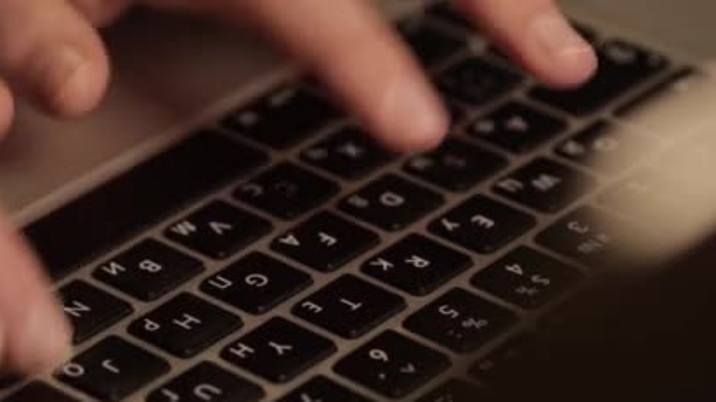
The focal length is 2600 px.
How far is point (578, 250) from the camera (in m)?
0.487
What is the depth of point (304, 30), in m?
0.530
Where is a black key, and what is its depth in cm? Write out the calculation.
Position in the image: (607, 78)
Edges: (552, 106), (663, 56)
Size in pixels = √((663 - 552)² + (106 - 56)²) = 122 px
Physical size ≈ 2.5 cm
Distance = focal length × physical size / size in pixels = 2600 × 2.5 / 122 = 53.3 cm
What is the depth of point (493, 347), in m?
0.462
